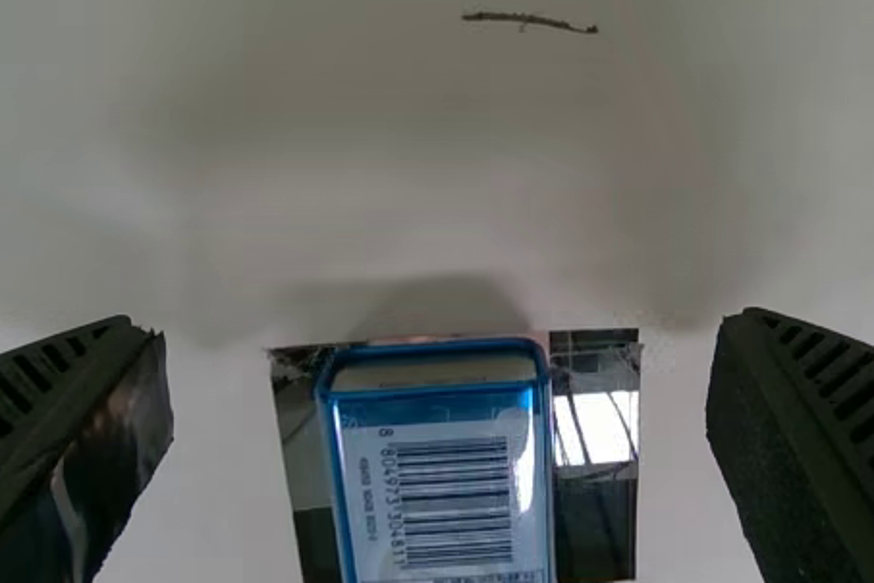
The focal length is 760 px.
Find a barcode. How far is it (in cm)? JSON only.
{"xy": [454, 481], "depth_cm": 12.7}
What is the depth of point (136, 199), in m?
0.130
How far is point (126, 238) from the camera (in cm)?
13.2
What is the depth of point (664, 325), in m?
0.143
